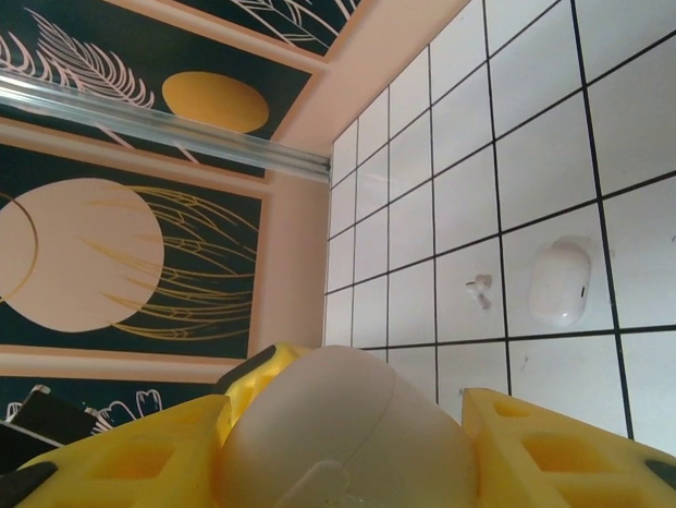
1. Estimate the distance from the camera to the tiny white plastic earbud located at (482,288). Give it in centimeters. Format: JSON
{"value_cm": 42.2}
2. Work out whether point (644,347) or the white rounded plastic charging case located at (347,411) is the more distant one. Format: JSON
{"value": "point (644,347)"}
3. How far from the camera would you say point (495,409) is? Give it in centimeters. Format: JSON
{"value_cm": 7.9}
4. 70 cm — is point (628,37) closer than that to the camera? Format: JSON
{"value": true}
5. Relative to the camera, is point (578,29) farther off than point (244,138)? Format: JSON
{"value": false}
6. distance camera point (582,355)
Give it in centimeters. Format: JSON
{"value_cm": 32.0}
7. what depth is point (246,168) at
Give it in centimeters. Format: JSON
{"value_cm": 85.0}
